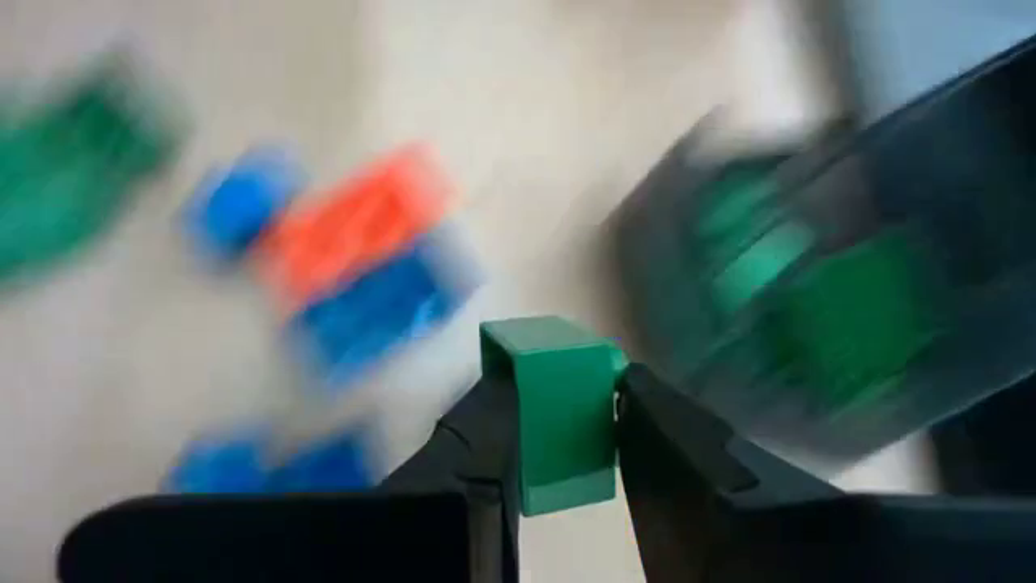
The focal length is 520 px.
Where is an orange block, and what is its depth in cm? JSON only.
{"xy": [340, 235], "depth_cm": 20.7}
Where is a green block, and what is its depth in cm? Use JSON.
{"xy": [562, 363], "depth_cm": 9.1}
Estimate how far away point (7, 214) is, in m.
0.172
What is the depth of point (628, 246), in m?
0.254
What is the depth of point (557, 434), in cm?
9.2
